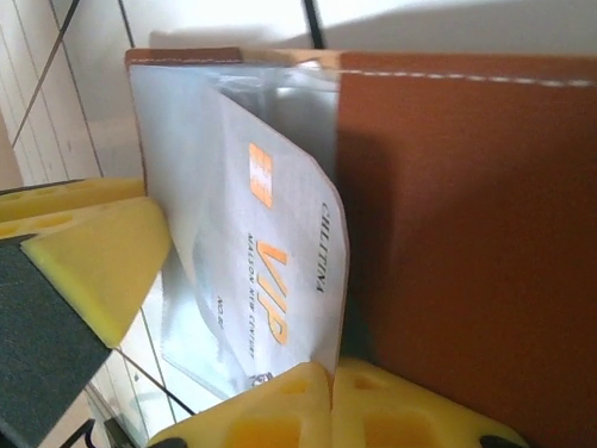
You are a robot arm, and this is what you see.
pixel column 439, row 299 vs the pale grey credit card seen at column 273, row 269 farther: the pale grey credit card seen at column 273, row 269
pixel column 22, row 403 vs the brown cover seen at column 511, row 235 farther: pixel column 22, row 403
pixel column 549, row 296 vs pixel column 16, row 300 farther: pixel column 16, row 300
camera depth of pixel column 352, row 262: 0.084 m
